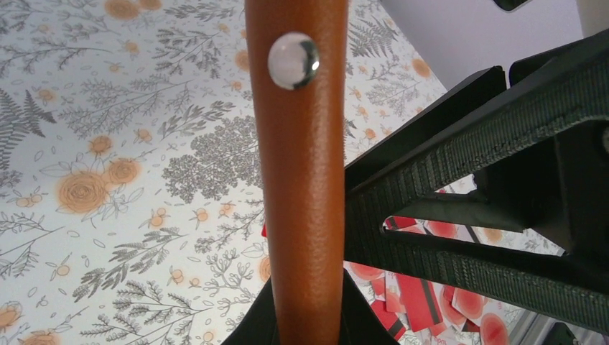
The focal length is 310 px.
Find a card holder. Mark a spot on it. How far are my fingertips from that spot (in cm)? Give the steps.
Where the fingertips would meet: at (311, 284), depth ≈ 9.5 cm
Card holder: at (305, 180), depth ≈ 4.3 cm
Forward = object depth − fingertip depth = 4.3 − 9.5 = -5.2 cm
Right of the fingertips ≈ -0.2 cm
Down from the fingertips ≈ -3.3 cm
Distance = √(forward² + right² + down²) = √((-5.2)² + (-0.2)² + (-3.3)²) = 6.2 cm
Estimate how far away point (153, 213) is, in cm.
33.4
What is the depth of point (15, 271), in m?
0.272
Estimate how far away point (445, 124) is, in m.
0.121
